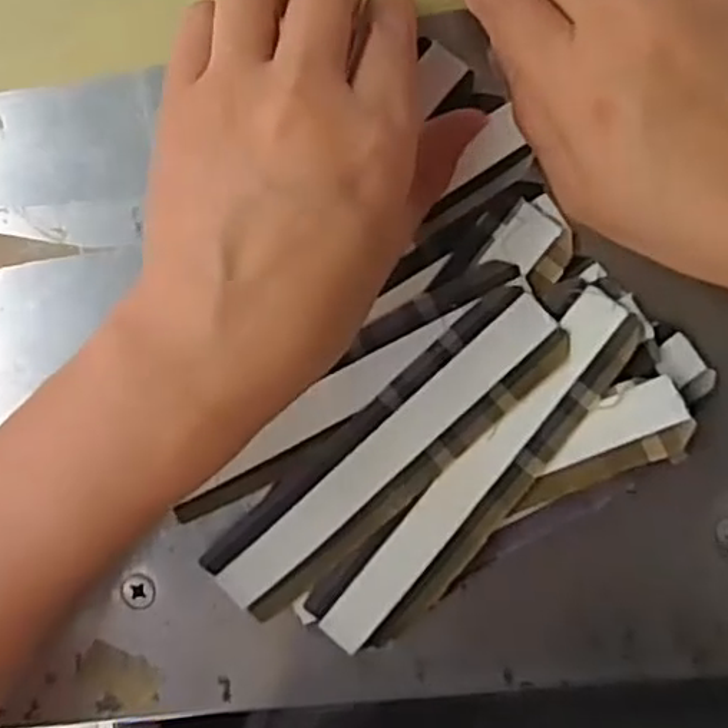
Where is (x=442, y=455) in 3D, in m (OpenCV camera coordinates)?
(0.025, 0.028, 0.288)

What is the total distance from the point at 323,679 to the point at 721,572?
13.5 cm

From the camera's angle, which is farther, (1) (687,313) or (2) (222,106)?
(1) (687,313)

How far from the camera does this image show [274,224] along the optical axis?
0.215 metres

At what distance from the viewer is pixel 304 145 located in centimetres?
21.1

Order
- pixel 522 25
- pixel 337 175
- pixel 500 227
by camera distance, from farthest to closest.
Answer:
1. pixel 500 227
2. pixel 522 25
3. pixel 337 175

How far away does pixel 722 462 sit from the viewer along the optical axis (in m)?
0.294

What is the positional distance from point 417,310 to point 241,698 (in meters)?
0.147

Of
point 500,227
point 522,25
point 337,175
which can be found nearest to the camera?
point 337,175

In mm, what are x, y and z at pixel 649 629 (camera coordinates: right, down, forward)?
(91, 83, 300)

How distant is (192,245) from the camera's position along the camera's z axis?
0.719 ft

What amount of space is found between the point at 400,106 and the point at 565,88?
52 mm

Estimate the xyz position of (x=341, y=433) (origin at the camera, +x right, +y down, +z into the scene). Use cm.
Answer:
(-0.8, 2.2, 29.1)

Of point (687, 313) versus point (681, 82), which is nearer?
point (681, 82)

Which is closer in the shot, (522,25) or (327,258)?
(327,258)

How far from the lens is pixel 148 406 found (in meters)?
0.225

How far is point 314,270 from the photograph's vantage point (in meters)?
0.219

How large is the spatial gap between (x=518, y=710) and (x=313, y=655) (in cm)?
10.5

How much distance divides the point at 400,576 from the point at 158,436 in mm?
104

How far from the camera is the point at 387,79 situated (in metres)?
0.224

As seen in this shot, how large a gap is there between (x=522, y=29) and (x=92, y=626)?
0.810 feet

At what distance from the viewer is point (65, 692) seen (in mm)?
310

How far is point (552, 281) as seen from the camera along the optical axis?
28.5cm
